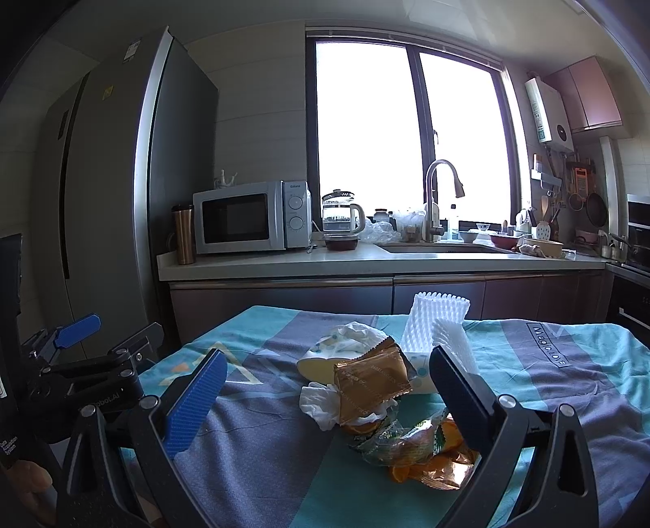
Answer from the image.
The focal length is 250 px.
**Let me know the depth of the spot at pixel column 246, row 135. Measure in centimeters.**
About 110.1 cm from the camera.

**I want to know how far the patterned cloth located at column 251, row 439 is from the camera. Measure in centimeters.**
Approximately 20.5 cm.

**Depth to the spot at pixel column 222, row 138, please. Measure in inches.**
About 43.2 in.

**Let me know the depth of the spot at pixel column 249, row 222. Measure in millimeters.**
Looks like 854 mm.

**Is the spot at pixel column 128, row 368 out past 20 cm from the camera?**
no

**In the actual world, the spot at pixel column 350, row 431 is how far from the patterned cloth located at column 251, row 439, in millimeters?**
That's roughly 99 mm.

